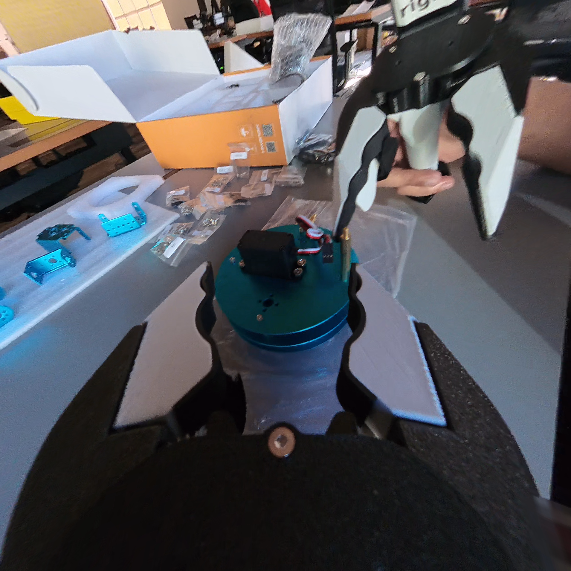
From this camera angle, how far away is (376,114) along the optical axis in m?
0.172

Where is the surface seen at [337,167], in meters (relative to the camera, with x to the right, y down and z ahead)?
(0.038, -0.085, 0.173)

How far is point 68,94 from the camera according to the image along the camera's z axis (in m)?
0.448

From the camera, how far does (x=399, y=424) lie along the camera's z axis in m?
0.060

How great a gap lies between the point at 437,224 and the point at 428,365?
0.246 meters

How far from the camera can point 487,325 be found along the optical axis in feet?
0.612

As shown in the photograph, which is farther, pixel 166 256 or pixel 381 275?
pixel 166 256

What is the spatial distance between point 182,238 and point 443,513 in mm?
326

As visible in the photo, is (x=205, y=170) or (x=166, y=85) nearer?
(x=205, y=170)

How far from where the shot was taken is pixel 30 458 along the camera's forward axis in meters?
0.182

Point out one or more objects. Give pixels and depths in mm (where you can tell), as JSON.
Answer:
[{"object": "black plug", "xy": [327, 252], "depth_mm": 187}, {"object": "upright brass standoff", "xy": [346, 256]}, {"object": "black servo", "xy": [268, 253], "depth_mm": 175}]

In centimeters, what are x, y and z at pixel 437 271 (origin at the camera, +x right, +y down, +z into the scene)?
(14.2, -1.3, 22.6)

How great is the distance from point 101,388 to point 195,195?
0.399 meters

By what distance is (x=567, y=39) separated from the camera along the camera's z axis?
4.242 ft

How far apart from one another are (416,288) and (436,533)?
0.205m

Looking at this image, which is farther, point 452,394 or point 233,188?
point 233,188

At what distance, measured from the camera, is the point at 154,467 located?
4.7 centimetres

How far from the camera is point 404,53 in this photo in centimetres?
17.0
